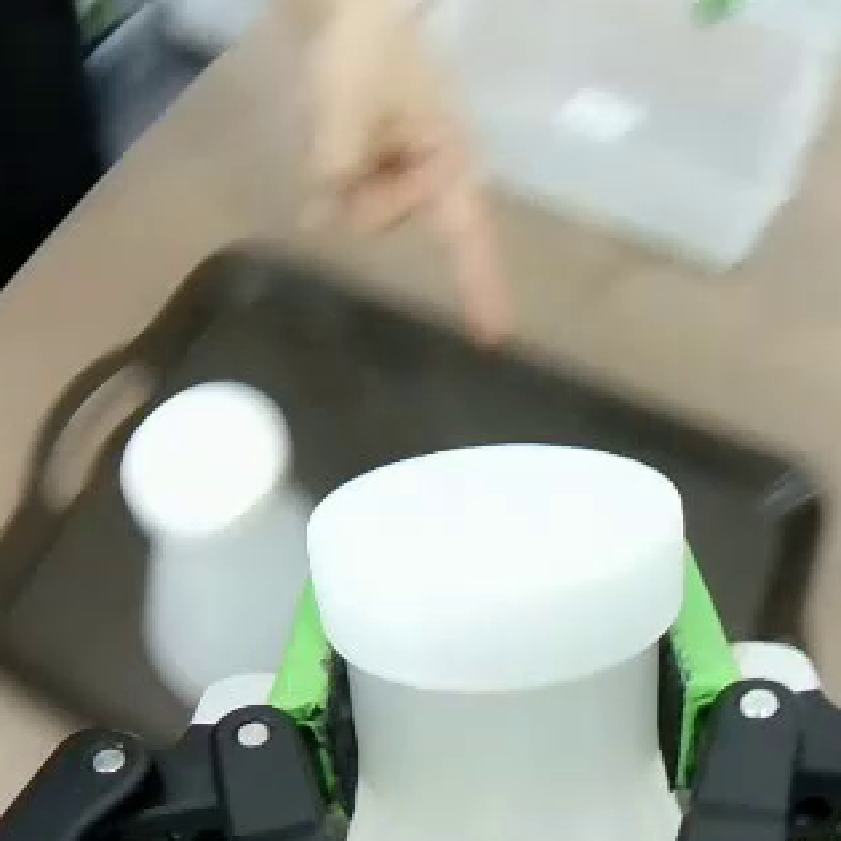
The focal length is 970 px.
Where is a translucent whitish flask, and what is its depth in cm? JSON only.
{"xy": [497, 583], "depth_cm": 10.2}
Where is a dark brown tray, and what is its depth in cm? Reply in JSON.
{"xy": [372, 383], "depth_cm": 55.1}
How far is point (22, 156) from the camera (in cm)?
59.5
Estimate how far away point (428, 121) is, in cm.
47.3
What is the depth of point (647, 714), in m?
0.11
